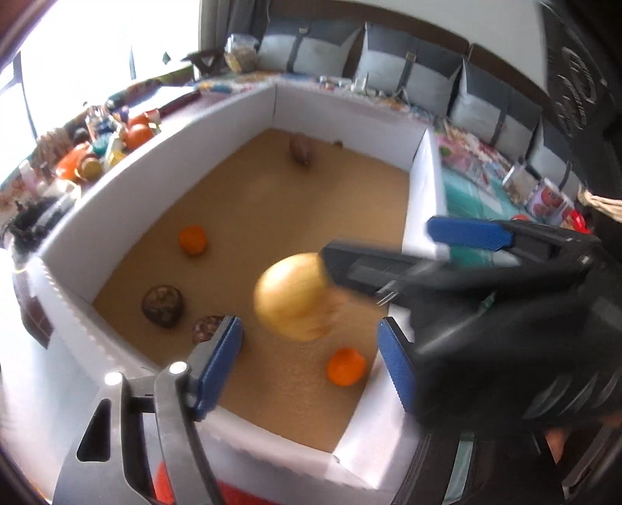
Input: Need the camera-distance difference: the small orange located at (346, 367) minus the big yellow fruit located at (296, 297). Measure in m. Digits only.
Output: 0.026
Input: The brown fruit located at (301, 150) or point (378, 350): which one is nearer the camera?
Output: point (378, 350)
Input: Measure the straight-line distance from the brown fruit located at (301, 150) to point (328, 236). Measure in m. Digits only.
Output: 0.152
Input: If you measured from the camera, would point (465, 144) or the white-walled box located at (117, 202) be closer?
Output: white-walled box located at (117, 202)
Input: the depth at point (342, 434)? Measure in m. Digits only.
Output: 0.158
